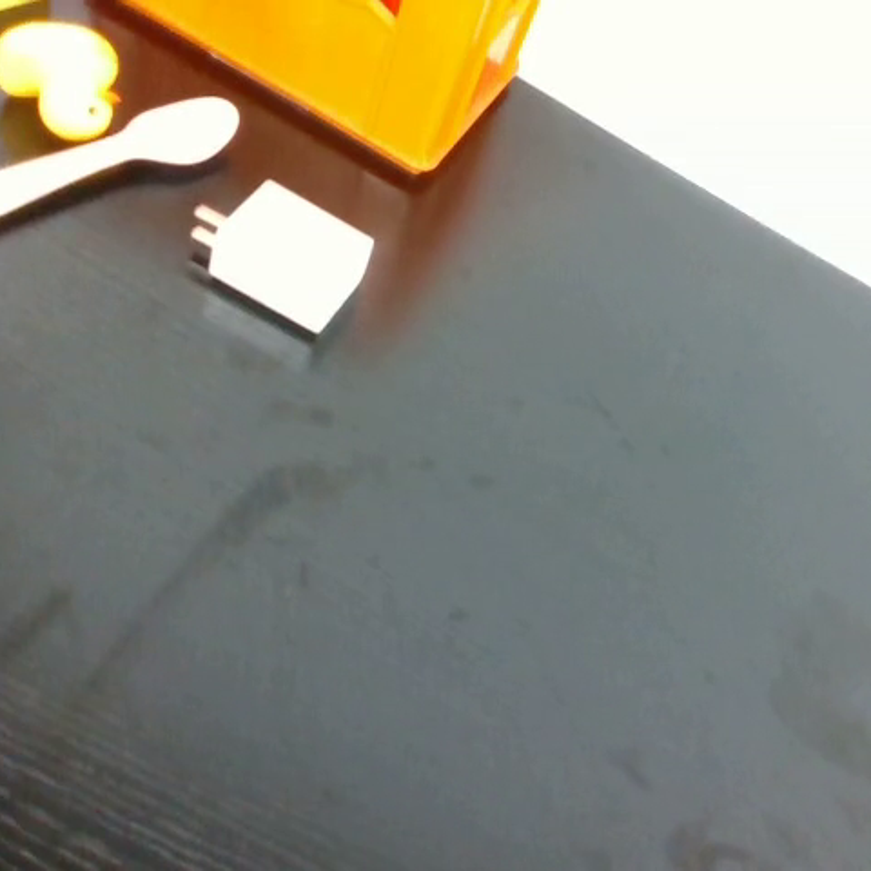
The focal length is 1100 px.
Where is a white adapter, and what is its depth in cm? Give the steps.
Location: (289, 254)
Opposite edges: (246, 298), (305, 200)
Size in pixels = √((305 − 246)² + (298 − 200)²) = 114 px
Physical size ≈ 5.2 cm
Distance = focal length × physical size / size in pixels = 1100 × 5.2 / 114 = 50.2 cm
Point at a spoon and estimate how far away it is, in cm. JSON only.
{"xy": [176, 135], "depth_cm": 52.1}
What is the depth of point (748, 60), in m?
0.639
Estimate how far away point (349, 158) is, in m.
0.578
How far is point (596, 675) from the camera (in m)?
0.447
